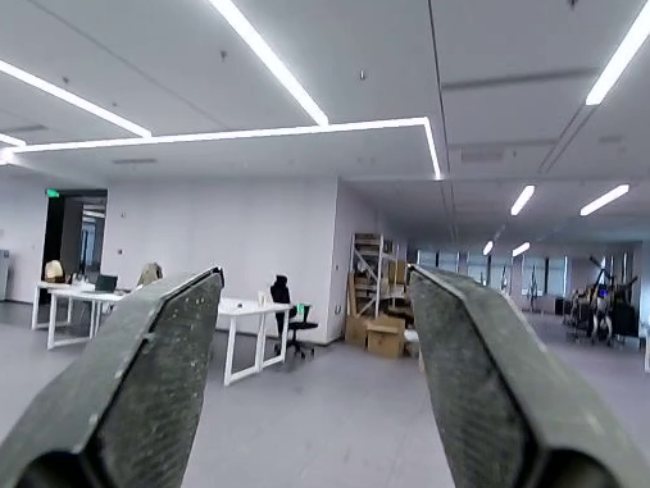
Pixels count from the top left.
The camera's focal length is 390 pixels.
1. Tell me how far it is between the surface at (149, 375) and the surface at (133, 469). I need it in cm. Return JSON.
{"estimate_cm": 1.7}
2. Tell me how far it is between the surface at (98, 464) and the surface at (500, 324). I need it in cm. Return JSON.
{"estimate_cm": 7.1}
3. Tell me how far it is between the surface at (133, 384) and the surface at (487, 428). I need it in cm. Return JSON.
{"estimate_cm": 5.9}
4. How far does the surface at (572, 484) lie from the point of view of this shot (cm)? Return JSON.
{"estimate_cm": 5.2}
